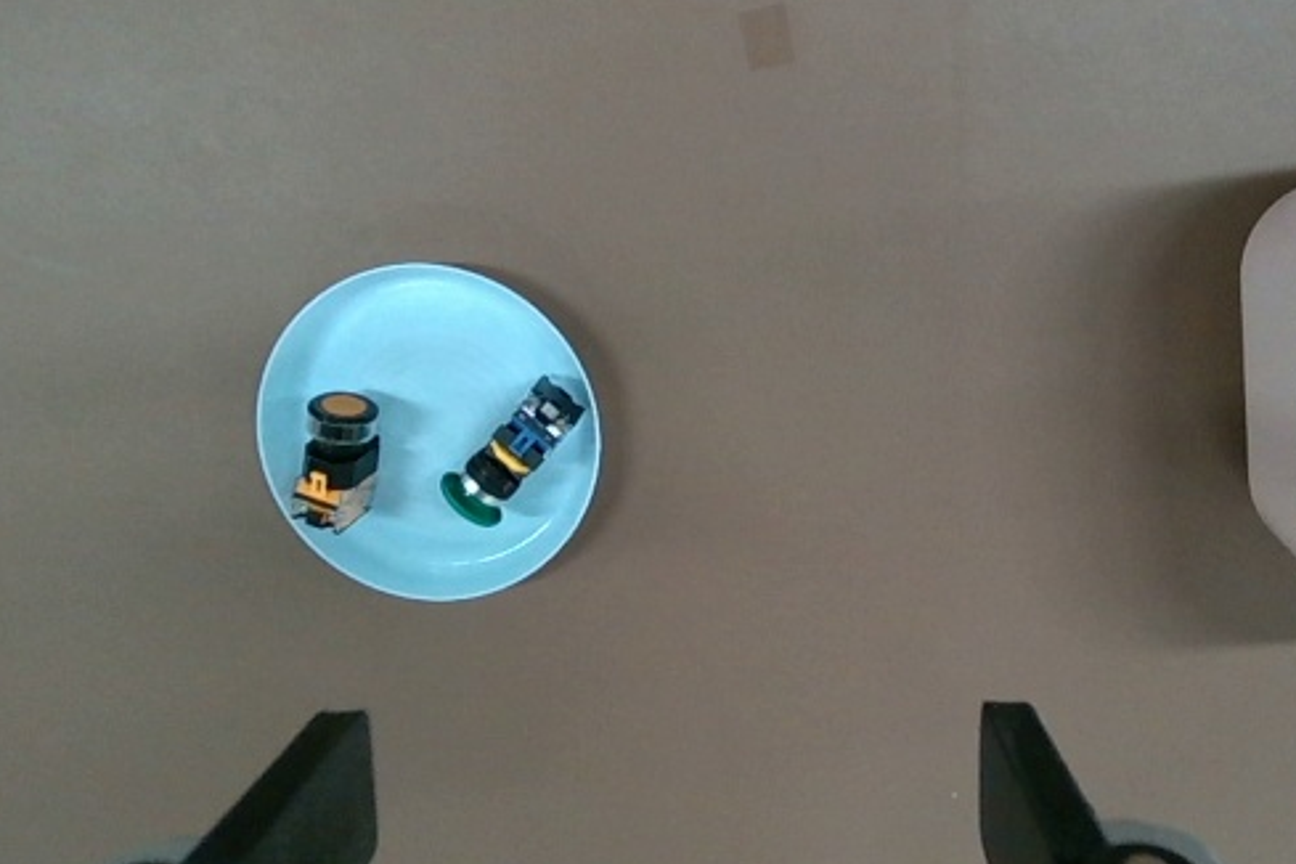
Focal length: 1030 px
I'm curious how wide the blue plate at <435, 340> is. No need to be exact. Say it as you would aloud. nineteen centimetres
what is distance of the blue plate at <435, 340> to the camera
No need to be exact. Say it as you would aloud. fifty-five centimetres
